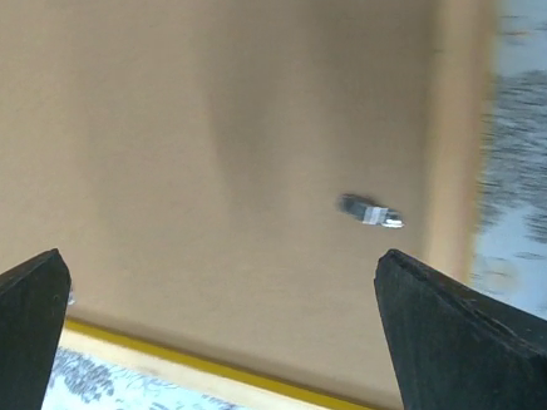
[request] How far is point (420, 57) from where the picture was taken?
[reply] 7.6 inches or so.
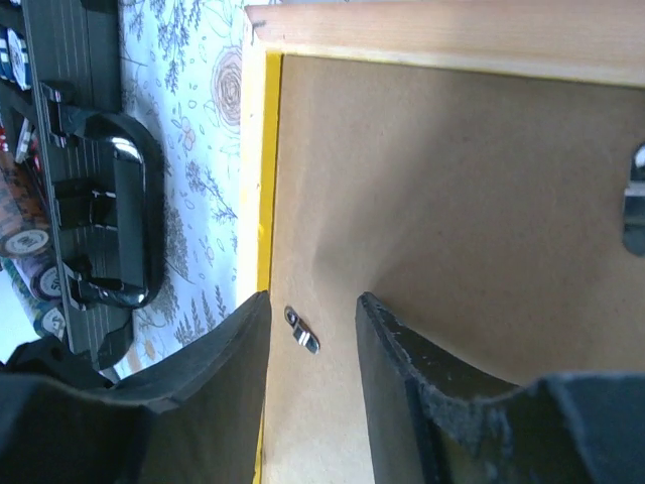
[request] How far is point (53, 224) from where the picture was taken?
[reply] 11.3 inches or so.
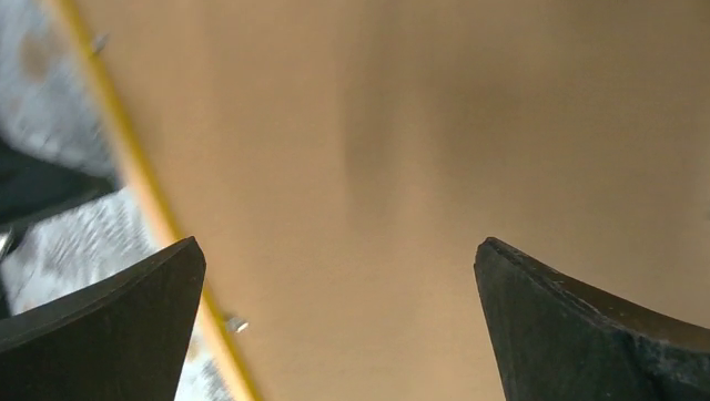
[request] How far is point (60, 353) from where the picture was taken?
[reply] 2.9 inches or so.
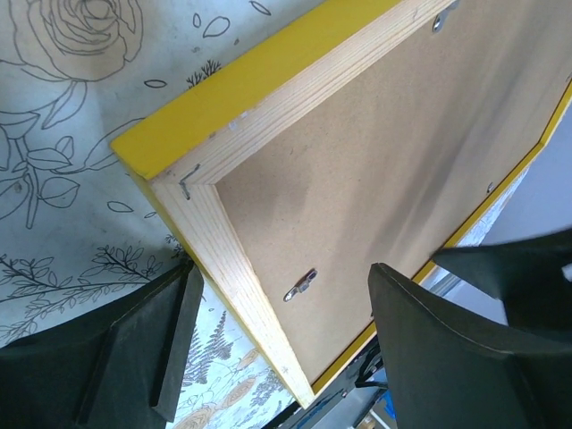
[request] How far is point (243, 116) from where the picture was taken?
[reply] 3.8 inches or so.
